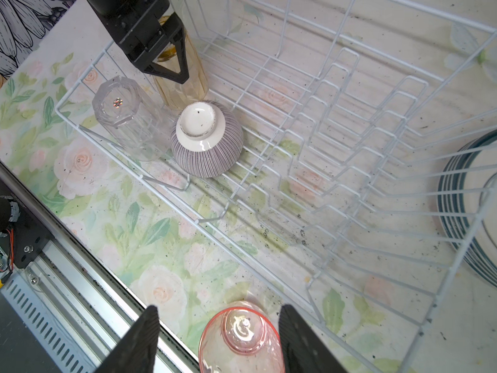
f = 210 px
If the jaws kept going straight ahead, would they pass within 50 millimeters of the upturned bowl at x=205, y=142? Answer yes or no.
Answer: Yes.
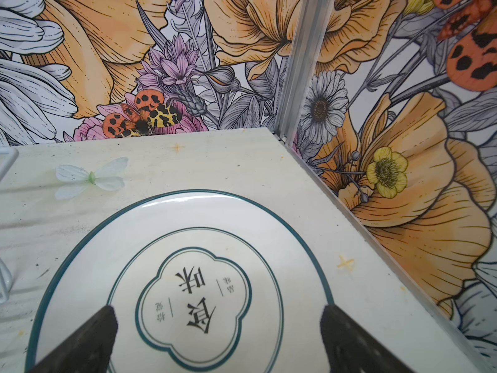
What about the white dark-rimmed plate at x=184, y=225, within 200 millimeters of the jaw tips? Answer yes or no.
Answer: Yes.
